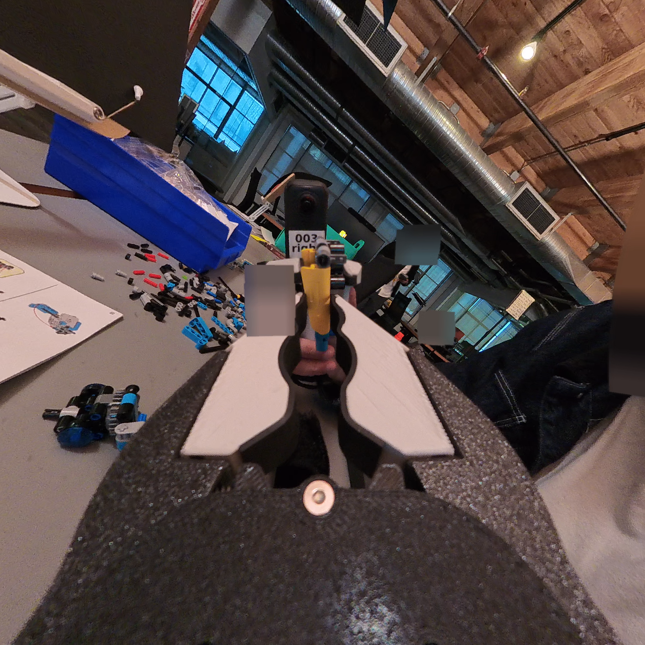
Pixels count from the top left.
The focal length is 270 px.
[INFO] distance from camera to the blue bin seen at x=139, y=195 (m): 0.4
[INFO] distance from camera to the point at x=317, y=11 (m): 2.7
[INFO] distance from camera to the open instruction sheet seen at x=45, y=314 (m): 0.2
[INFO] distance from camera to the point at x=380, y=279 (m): 1.3
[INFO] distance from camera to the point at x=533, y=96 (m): 2.9
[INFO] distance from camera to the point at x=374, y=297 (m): 2.0
